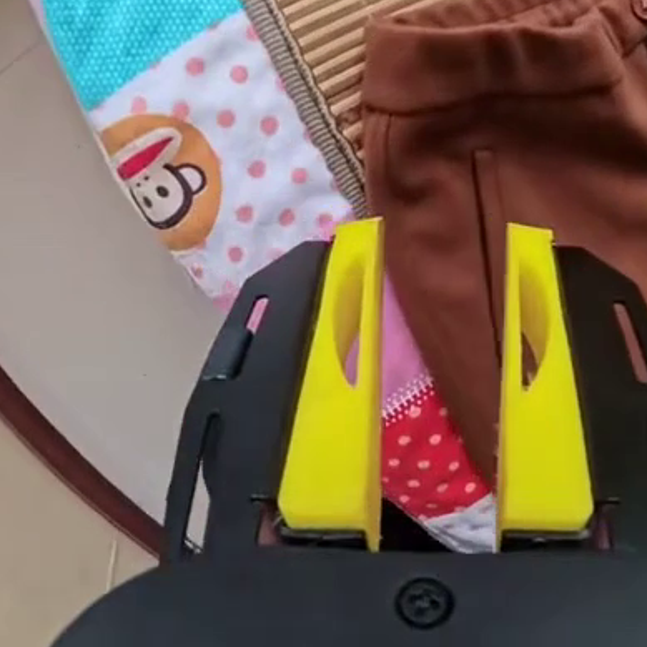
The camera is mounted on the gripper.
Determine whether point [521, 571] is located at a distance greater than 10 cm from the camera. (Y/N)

N

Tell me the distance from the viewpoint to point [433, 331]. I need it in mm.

273 mm

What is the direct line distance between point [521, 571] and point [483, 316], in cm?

23.4 cm

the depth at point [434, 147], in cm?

22.5 cm

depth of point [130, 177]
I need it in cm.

22.6 cm

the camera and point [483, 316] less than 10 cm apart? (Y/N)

N

